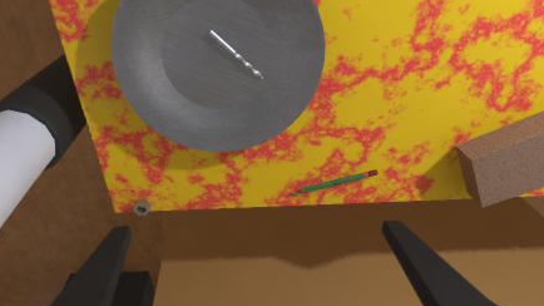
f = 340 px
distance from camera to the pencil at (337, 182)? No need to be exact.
44 cm
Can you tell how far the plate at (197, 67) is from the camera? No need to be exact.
34 cm
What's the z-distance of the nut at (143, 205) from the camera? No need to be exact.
42 cm
